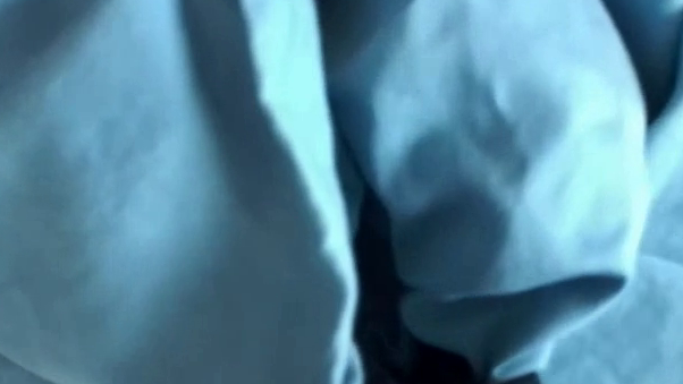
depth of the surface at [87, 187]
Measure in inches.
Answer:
5.1in.
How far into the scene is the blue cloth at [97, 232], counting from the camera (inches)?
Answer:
5.1in.
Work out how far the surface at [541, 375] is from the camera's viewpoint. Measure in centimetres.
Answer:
14.3cm.
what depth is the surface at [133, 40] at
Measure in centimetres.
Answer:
12.5cm.
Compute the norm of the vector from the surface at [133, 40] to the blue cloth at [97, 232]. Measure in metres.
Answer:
0.030m.
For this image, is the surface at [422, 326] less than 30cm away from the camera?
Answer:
Yes.
